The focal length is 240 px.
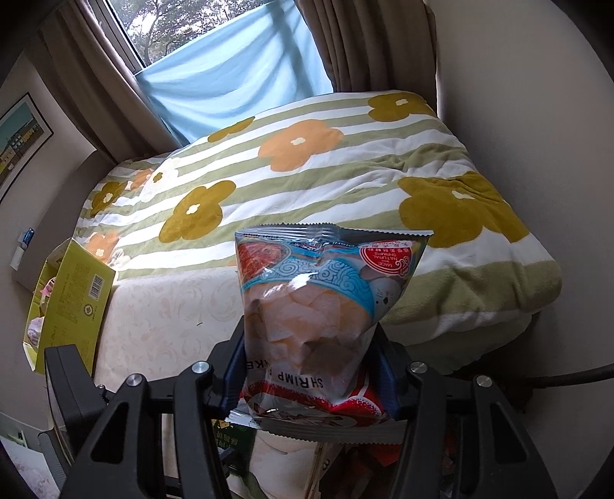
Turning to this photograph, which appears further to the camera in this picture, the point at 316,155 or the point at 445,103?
the point at 445,103

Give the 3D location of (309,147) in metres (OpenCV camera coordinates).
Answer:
(0.007, -0.354, 0.666)

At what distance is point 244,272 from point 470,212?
15.16 inches

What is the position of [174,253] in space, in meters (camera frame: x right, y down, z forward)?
(-0.384, -0.028, 0.606)

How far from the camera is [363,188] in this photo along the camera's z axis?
509 millimetres

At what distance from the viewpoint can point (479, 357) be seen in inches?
15.67

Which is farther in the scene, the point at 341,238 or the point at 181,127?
the point at 181,127

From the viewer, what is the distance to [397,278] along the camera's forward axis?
3.41 inches

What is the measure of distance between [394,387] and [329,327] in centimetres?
3.2

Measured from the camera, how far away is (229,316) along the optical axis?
9.06 inches

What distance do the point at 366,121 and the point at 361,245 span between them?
29.68 inches

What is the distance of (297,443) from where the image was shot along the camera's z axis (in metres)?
0.146

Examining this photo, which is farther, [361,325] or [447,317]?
[447,317]

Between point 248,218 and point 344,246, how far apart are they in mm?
532

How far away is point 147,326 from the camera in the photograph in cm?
26.0

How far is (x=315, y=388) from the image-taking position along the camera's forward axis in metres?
0.083

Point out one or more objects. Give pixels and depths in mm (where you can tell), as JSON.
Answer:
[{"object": "yellow box", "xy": [73, 303]}, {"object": "shrimp chip bag", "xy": [318, 326], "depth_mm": 80}]

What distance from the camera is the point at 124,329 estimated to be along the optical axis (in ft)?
0.892
